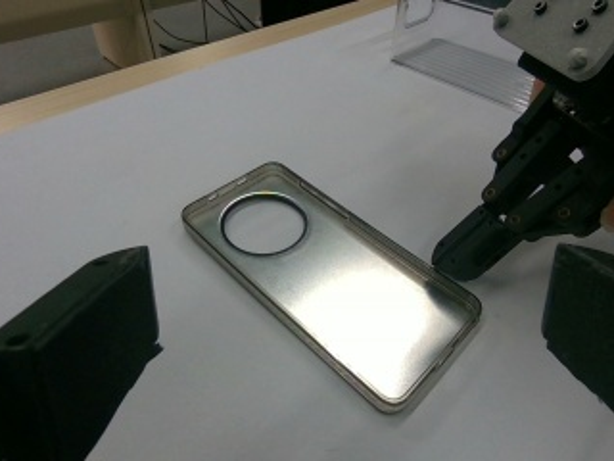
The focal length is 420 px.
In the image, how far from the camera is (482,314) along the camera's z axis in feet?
0.72

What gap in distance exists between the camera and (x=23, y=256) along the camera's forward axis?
24.1 cm

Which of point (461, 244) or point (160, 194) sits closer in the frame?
point (461, 244)

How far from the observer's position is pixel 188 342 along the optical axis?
205 millimetres

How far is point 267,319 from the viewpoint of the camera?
8.51 inches

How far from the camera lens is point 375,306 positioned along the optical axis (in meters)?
0.22

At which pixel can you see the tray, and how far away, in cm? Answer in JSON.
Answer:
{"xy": [474, 66], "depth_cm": 40.4}

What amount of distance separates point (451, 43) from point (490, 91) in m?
0.07

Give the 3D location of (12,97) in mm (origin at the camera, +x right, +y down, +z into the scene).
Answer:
(-1222, -554, 1745)

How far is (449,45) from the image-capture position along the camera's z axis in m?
0.42

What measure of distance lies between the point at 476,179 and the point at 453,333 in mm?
140

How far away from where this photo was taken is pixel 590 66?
14.3cm

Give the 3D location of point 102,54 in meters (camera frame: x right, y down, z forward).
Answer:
(-0.975, -0.839, 2.001)

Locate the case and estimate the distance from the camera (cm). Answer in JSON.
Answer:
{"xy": [332, 289], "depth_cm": 23.1}

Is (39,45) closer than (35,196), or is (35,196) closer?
(35,196)

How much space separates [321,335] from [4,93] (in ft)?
6.96

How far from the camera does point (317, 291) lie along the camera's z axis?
229 mm

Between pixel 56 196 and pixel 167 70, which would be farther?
pixel 167 70

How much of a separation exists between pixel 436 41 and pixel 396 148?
168mm
